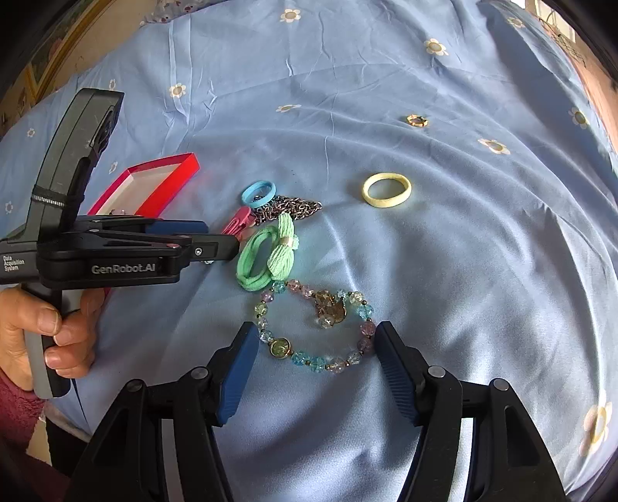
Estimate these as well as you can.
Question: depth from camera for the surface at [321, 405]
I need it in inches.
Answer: 3.7in

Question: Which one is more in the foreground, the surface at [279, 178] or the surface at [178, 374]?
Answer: the surface at [178, 374]

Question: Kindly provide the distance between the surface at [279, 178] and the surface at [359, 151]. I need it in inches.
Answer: 3.3in

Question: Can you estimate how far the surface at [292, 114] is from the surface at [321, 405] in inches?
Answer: 15.1in

